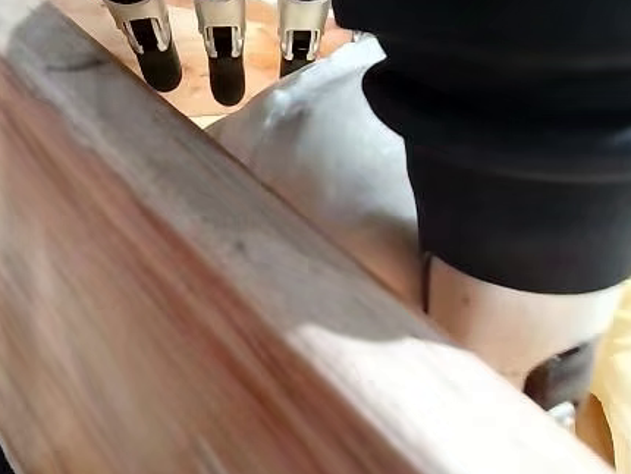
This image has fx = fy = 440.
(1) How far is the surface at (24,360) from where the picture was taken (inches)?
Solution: 4.6 inches
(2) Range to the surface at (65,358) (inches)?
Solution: 4.1 inches
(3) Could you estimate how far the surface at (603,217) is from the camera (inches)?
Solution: 2.7 inches
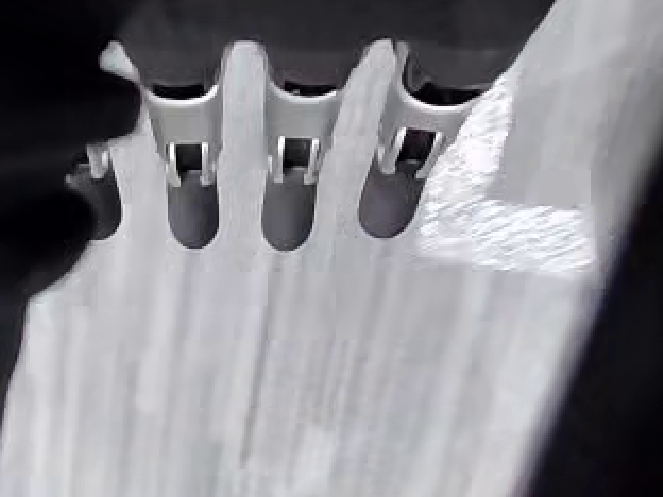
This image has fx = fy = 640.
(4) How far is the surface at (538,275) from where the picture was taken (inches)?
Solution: 23.2 inches
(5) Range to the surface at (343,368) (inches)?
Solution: 25.4 inches
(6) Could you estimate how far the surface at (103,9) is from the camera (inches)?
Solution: 2.2 inches
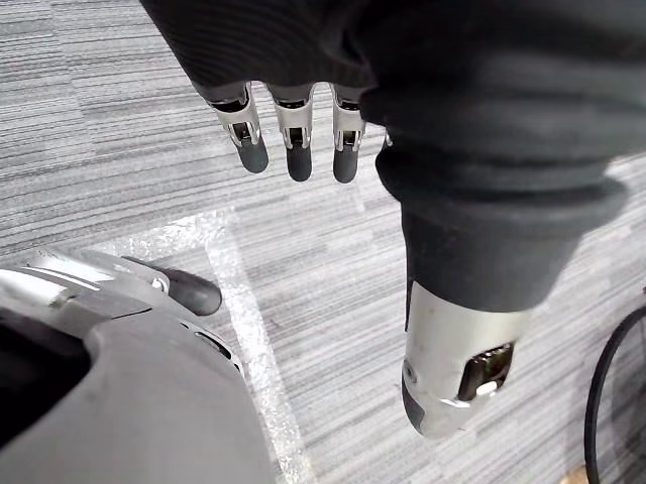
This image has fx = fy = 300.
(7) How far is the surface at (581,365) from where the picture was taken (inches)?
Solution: 33.5 inches
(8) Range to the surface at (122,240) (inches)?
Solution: 20.3 inches
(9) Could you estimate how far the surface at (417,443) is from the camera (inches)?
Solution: 26.9 inches
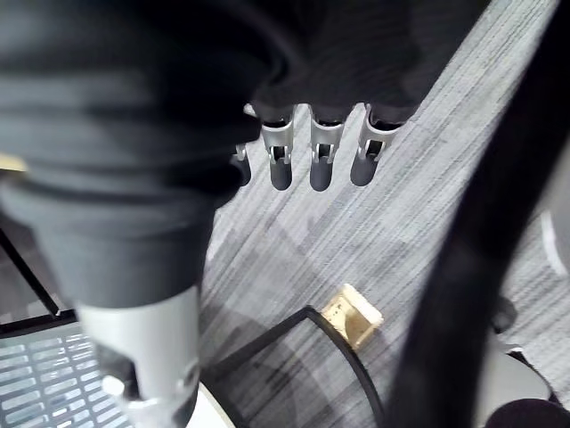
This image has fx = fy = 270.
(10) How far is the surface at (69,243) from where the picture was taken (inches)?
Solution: 2.1 inches
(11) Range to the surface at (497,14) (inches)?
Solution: 19.5 inches
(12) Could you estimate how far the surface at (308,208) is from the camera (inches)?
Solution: 26.9 inches
